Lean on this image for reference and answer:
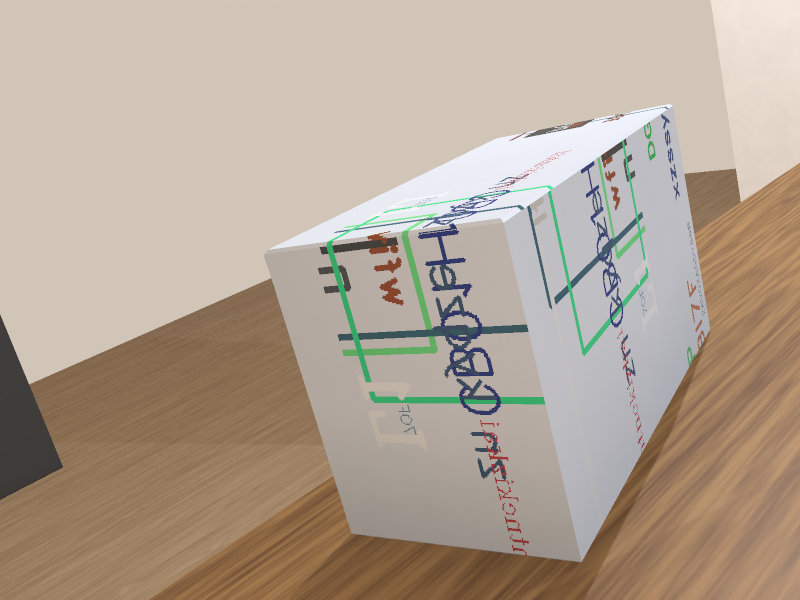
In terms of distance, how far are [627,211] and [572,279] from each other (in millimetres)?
43

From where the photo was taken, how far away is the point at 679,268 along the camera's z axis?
0.813ft

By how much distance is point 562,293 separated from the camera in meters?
0.174

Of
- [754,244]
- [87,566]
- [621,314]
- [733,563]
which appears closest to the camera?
[733,563]

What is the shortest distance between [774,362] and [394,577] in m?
0.131

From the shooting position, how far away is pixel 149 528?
7.710 ft

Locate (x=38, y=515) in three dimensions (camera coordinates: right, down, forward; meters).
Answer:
(-1.172, 0.699, 2.643)

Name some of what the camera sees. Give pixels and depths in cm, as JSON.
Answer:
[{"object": "box", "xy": [500, 334], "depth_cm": 16.3}]

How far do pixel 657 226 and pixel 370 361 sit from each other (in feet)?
0.328

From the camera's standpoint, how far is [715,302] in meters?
0.297

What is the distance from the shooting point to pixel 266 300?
4.735m

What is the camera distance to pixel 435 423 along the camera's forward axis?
0.180m

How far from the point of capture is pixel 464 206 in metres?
0.176

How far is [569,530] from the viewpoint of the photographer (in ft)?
0.563

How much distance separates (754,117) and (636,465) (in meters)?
1.733

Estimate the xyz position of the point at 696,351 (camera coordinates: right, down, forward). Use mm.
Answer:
(94, 16, 257)

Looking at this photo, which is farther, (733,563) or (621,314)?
(621,314)

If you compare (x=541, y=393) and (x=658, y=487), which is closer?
(x=541, y=393)
